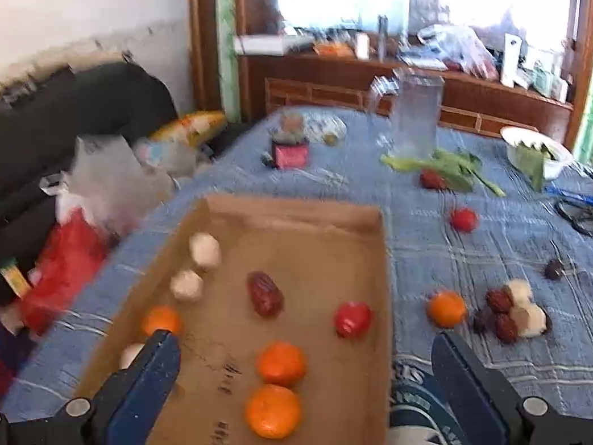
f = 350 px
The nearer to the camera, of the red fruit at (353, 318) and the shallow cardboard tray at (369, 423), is the shallow cardboard tray.
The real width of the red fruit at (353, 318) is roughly 0.030 m.
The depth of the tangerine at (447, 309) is 0.274 m.
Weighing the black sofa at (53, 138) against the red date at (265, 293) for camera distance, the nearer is the red date.
